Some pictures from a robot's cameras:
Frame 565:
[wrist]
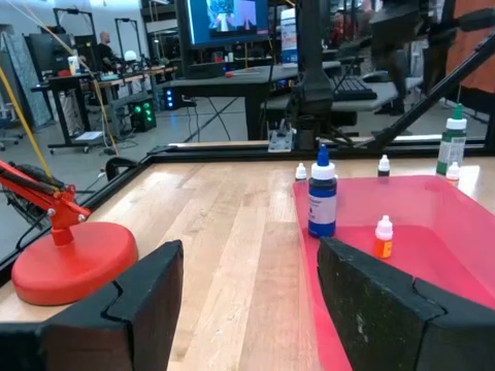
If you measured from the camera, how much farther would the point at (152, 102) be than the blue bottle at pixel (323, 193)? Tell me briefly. Something like 3.178 m.
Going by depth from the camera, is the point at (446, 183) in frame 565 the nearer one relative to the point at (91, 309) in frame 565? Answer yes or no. No.
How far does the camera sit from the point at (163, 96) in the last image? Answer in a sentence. That's 3.672 m.
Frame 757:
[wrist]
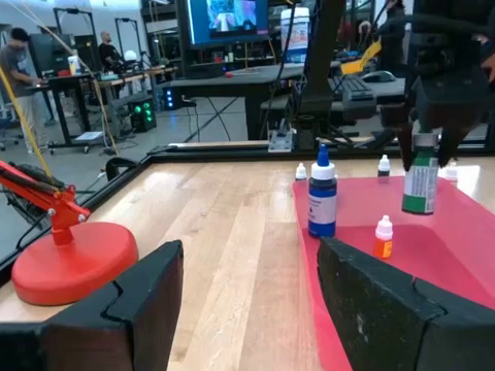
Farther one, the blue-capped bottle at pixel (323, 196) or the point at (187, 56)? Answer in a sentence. I'd go with the point at (187, 56).
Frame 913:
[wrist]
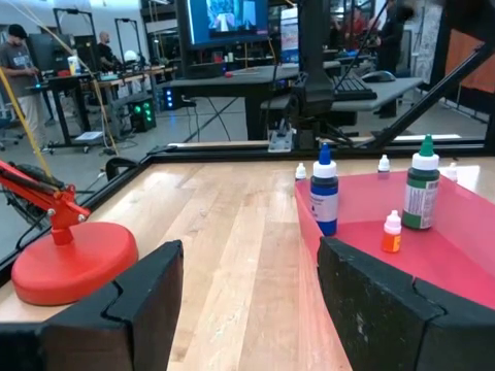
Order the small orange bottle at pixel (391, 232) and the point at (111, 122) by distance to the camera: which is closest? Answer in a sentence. Pretty sure it's the small orange bottle at pixel (391, 232).
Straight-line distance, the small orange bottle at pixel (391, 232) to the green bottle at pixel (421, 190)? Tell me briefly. About 0.068 m.
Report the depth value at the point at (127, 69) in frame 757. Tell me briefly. Looks like 3.529 m.
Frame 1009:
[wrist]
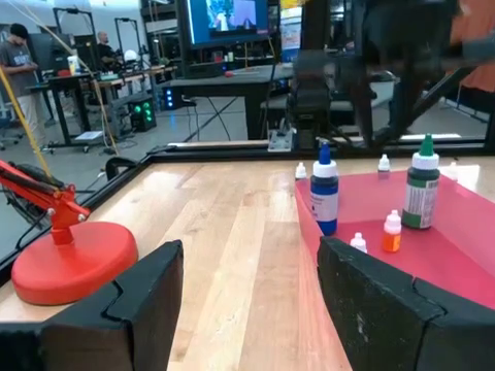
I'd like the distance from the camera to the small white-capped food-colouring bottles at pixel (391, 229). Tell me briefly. 0.394 m, roughly.
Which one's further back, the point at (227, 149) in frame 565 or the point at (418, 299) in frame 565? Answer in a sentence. The point at (227, 149) in frame 565 is deeper.
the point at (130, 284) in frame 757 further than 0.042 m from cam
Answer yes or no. Yes.
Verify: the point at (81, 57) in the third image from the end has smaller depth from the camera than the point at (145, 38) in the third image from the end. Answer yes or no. Yes.
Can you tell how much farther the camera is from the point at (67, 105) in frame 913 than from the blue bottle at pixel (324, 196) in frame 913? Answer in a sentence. The point at (67, 105) in frame 913 is farther by 3.028 m.
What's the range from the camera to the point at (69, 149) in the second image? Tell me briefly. Roughly 3.359 m.
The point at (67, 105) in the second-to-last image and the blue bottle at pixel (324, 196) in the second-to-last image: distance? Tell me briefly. Close to 3.759 m.
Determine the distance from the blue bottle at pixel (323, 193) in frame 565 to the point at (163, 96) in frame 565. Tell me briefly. Straight line: 3.559 m.
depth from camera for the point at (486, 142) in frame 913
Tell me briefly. About 0.694 m.
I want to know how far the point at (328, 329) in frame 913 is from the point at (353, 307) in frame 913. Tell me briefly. approx 0.243 m
